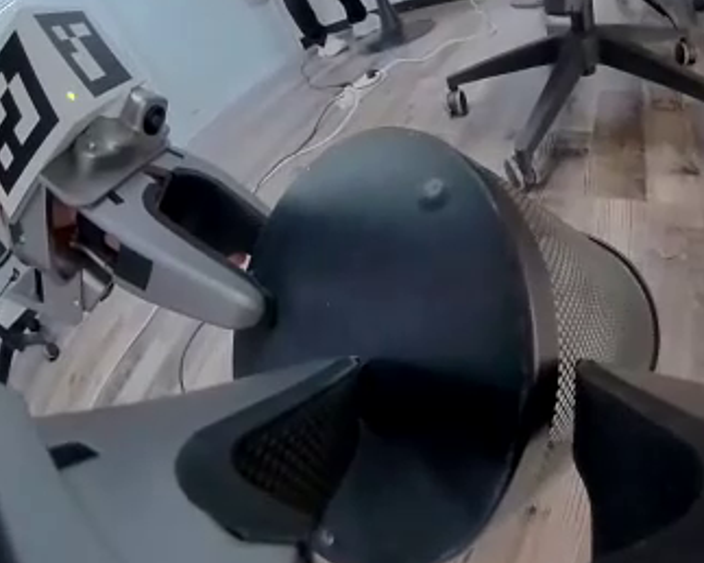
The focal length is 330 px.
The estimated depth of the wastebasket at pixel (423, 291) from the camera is 110 mm.
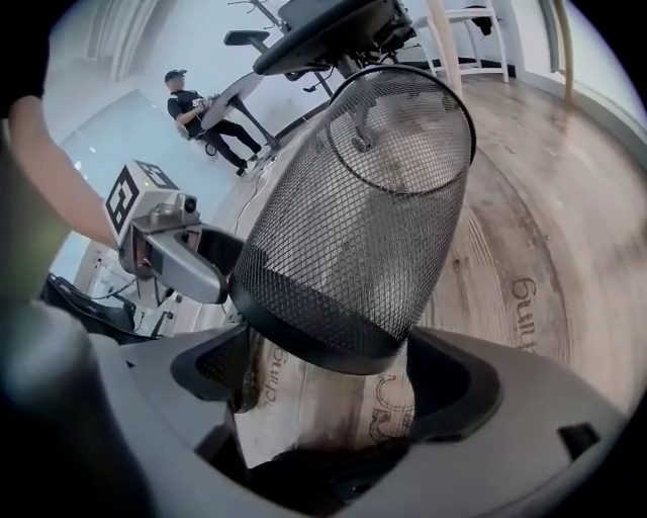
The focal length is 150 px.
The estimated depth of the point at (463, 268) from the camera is 176 mm.
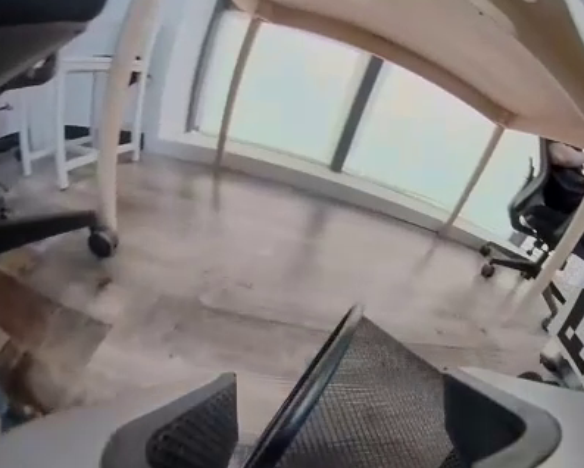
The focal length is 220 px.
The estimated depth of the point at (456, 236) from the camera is 1038 mm.
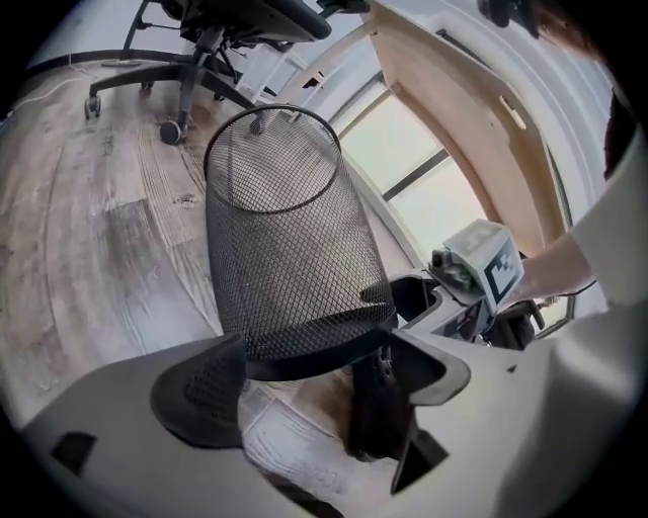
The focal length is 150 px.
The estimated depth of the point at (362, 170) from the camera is 1325 mm.
